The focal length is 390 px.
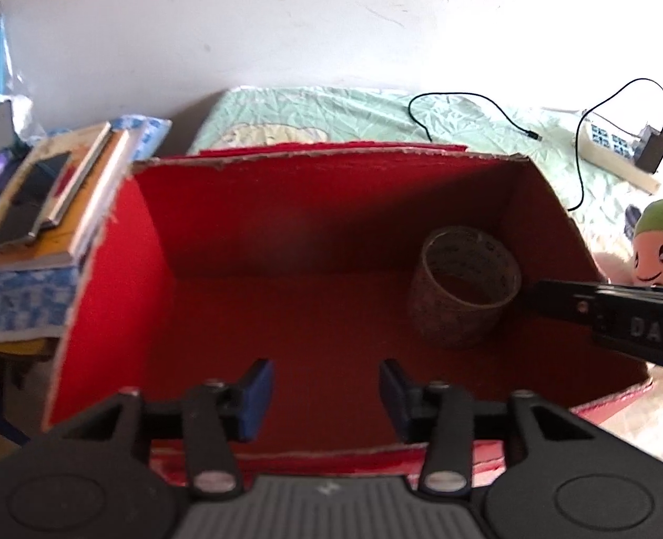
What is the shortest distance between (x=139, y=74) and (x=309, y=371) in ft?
1.971

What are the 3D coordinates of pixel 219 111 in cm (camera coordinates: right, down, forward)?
(-17.2, -24.3, 55.1)

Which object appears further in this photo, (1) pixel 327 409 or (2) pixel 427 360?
(2) pixel 427 360

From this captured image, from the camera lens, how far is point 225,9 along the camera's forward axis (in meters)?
0.499

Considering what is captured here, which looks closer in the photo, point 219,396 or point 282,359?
point 219,396

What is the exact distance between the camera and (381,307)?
1.093 feet

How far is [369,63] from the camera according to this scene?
578 millimetres

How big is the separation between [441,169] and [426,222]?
0.054 metres

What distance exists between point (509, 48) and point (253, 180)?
1.783ft

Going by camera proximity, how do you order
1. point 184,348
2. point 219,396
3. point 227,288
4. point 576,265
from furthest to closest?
point 227,288 > point 184,348 > point 576,265 > point 219,396

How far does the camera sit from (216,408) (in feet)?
0.298

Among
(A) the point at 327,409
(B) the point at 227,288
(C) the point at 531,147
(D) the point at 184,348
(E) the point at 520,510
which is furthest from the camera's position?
(C) the point at 531,147

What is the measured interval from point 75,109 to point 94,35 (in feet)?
0.552

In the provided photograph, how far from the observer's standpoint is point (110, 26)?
0.489m

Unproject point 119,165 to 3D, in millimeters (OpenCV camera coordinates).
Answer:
(-293, -144, 471)

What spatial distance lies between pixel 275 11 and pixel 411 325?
50.7 centimetres

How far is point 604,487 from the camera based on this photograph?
49mm

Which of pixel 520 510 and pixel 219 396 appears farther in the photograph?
pixel 219 396

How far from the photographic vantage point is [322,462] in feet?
0.436

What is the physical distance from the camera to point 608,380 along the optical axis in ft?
0.595

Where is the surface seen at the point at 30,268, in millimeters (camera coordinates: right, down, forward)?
(-344, -1, 350)

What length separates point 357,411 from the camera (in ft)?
0.896

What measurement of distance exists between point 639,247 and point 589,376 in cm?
13.8
